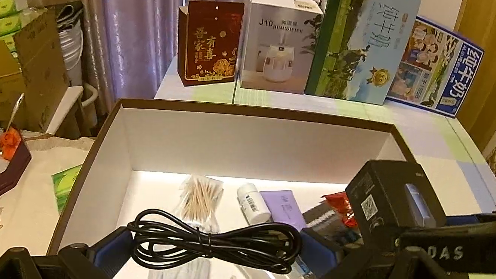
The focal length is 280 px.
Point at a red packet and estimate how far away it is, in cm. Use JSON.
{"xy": [339, 203], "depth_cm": 33.2}
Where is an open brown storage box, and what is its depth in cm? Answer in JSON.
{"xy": [253, 114], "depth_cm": 30.1}
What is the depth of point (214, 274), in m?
0.279
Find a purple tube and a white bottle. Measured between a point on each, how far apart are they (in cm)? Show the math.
Purple tube: at (283, 206), depth ≈ 31.8 cm
White bottle: at (253, 203), depth ≈ 31.8 cm
Offset in the image plane ≈ 3.6 cm
Depth offset = 31.8 - 31.8 = 0.0 cm
Straight-line distance = sqrt(offset in the image plane^2 + depth offset^2) = sqrt(3.6^2 + 0.0^2) = 3.6 cm
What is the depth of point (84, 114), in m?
1.271
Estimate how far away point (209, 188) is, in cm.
33.5
